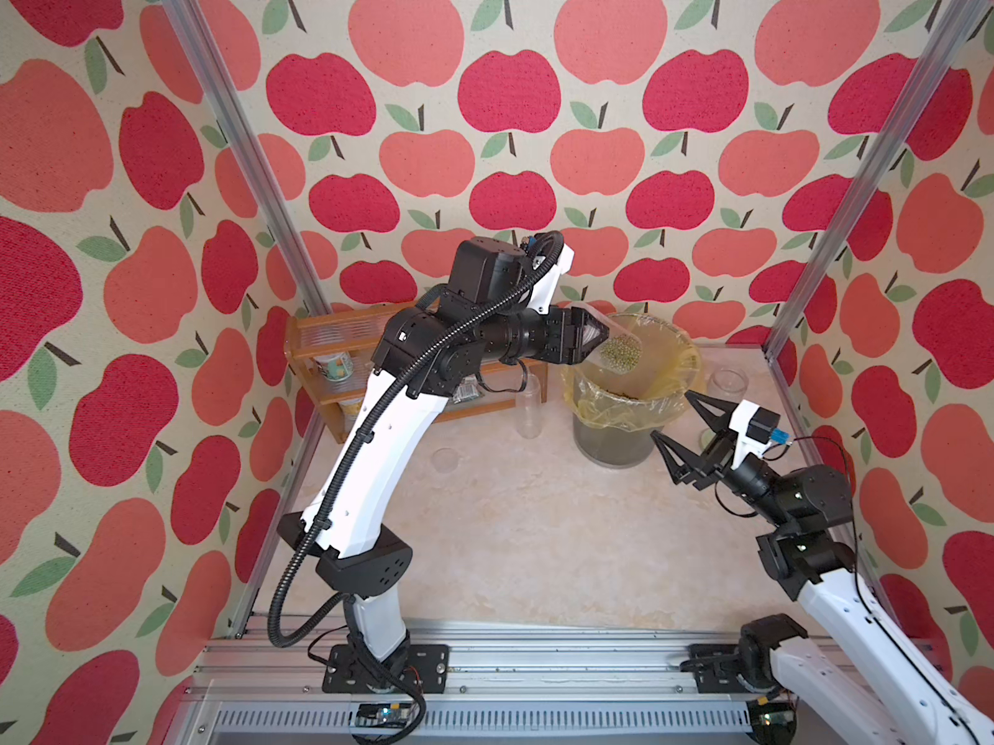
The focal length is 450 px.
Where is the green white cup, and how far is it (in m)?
(337, 367), 0.928 m
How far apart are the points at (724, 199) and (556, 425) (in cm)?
61.1
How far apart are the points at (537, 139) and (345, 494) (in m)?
0.762
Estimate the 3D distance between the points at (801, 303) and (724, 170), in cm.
42.1
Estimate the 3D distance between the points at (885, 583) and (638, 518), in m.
0.484
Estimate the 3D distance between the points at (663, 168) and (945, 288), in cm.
53.2
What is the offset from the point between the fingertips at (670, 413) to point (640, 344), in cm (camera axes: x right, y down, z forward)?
-4.0, -9.9, 1.1
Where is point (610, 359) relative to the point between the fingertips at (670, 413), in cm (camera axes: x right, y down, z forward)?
-8.0, -7.7, 2.2
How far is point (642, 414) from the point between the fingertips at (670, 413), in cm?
14.0
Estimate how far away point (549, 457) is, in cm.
101.7
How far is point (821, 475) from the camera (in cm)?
52.3
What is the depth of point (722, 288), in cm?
113.8
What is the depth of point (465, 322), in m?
0.393
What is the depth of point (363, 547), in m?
0.446
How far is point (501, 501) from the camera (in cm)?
94.6
